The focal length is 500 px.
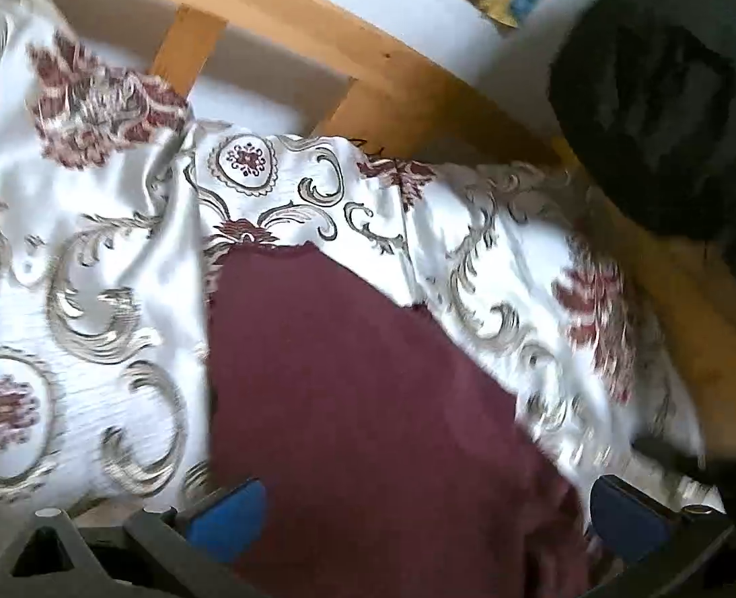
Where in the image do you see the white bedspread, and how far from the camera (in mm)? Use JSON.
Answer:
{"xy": [52, 313], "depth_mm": 241}

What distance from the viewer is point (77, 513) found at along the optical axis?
0.183m

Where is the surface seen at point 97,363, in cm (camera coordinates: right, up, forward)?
(-14.3, -2.9, 23.6)

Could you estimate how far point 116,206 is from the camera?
1.004 ft

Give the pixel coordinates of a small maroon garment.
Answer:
(354, 400)

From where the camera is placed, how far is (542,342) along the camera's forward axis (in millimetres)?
418

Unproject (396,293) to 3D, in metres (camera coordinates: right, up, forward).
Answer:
(0.021, 0.004, 0.376)

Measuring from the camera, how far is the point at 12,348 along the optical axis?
211mm

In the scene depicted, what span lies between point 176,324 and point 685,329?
0.542 meters

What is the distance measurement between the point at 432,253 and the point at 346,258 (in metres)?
0.086

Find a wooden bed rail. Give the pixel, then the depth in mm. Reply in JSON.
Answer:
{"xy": [354, 57], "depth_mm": 450}

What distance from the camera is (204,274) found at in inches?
11.59

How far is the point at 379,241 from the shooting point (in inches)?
16.16

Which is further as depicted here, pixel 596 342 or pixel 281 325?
pixel 596 342

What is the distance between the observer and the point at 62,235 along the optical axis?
0.267 m

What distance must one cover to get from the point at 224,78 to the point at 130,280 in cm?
26.8

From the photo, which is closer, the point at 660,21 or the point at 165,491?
the point at 165,491

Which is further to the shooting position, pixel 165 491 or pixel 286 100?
pixel 286 100

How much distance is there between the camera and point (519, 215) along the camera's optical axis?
1.603 ft

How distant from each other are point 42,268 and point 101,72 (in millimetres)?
198

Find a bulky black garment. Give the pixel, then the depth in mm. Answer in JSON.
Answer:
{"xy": [726, 97], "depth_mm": 290}
